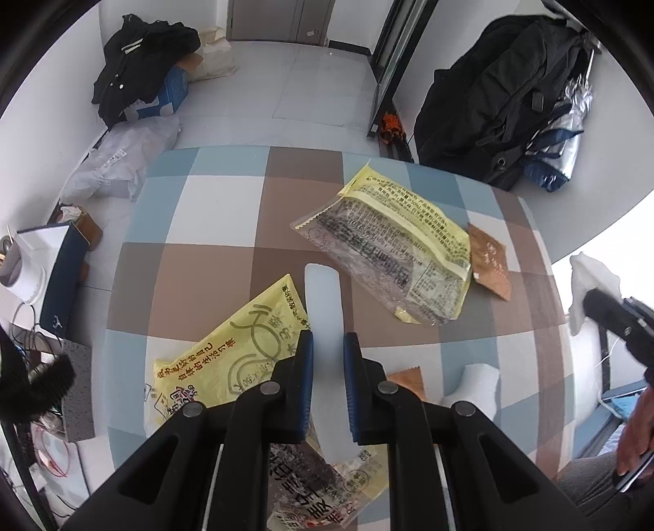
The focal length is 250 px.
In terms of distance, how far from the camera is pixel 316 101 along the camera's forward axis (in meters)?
0.964

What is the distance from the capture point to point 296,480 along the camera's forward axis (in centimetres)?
10.1

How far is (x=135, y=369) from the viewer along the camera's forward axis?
0.112m

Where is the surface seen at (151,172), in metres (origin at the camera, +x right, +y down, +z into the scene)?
(-0.149, -0.091, 0.162)

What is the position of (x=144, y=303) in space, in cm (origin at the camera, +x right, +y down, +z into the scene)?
(-11.4, 1.5, 12.7)

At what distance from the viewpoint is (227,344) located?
125 mm

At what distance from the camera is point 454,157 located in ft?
1.169

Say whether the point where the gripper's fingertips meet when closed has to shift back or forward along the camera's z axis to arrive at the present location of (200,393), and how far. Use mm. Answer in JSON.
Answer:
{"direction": "back", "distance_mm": 19}

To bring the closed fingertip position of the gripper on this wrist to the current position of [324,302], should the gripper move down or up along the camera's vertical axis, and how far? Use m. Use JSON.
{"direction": "up", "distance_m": 0.023}

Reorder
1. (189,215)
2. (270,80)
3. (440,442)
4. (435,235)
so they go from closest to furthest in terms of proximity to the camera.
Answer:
1. (440,442)
2. (189,215)
3. (435,235)
4. (270,80)

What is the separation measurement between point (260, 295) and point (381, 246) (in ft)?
0.276

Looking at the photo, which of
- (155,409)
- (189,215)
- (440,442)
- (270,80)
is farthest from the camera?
(270,80)

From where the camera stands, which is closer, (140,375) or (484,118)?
(140,375)

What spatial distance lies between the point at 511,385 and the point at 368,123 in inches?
44.01

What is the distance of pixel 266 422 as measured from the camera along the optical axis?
6.6cm

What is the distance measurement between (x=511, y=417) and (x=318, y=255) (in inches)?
8.42

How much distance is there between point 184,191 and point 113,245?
631 millimetres

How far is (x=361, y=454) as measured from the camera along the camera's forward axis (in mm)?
108

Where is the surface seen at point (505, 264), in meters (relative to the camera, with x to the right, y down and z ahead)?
(0.175, -0.014, 0.202)

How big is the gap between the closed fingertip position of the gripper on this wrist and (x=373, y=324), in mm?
39

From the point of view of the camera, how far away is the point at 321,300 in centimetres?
12.3

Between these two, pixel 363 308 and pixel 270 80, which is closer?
pixel 363 308

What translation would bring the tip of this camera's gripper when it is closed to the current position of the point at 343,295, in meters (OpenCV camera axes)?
(0.011, -0.024, 0.028)

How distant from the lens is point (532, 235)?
0.237 m

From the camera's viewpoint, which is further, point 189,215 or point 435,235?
point 435,235

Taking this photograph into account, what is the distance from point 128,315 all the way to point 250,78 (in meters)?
1.418

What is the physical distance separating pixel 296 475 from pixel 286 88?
138.5 cm
